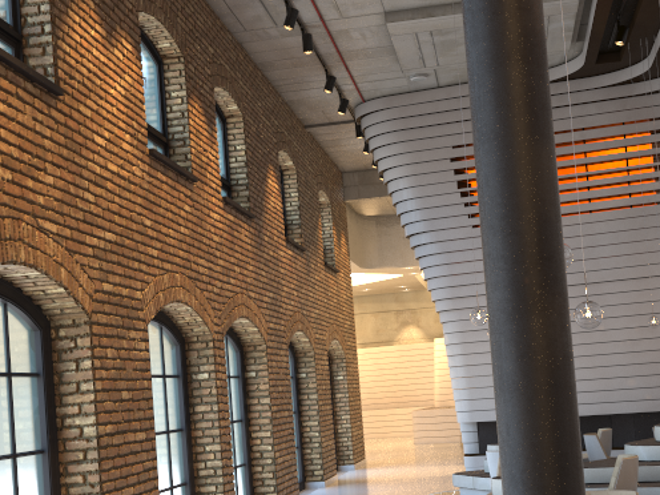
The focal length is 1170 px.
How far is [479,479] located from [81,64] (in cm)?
782

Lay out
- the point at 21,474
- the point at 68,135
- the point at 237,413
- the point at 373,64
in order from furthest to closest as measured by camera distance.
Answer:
the point at 373,64, the point at 237,413, the point at 68,135, the point at 21,474

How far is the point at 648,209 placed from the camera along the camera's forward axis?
17.5 meters

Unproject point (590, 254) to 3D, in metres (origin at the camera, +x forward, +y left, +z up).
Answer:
(17.77, -3.89, -0.12)

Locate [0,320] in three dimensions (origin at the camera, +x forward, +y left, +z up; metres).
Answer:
(8.07, 2.29, -0.50)

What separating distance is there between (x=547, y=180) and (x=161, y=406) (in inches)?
277

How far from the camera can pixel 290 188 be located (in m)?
19.1

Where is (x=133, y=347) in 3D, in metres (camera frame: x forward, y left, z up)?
(9.79, 1.65, -0.85)

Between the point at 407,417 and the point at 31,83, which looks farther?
the point at 407,417

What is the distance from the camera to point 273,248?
1643 cm

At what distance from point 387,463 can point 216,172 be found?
1189cm

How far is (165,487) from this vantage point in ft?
37.7

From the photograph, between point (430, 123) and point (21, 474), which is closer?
point (21, 474)

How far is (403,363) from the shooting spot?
3690 cm

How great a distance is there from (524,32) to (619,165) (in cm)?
1424

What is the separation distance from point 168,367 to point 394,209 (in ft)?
62.5

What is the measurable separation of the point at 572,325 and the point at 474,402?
1.97 metres

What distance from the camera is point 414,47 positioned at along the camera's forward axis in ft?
51.9

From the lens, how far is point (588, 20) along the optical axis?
15689mm

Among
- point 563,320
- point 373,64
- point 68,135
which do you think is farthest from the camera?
point 373,64

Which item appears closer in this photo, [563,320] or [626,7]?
[563,320]

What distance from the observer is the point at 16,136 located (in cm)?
776

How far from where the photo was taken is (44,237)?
8074mm
